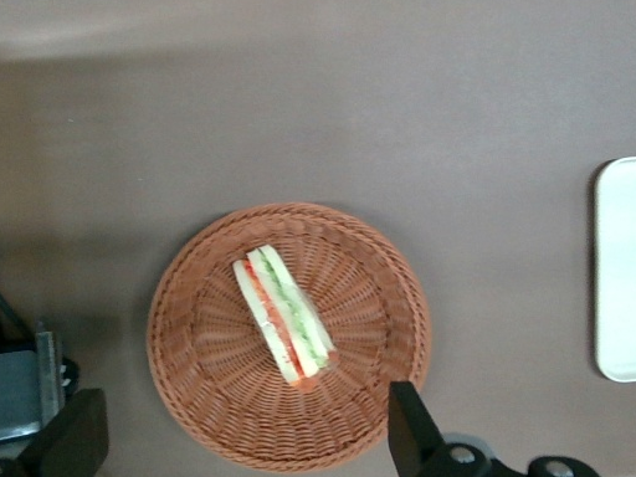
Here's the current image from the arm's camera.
From this vantage point, how far off is the round reddish-brown woven basket at x=211, y=420? Tell me briefly. Don't guess: give "skip" if it isn't shown.
52.9 centimeters or so.

What's the camera's distance to the sandwich? Tell me briefly. Don't guess: give "skip" if it isn't shown.
Maybe 45.6 centimeters.

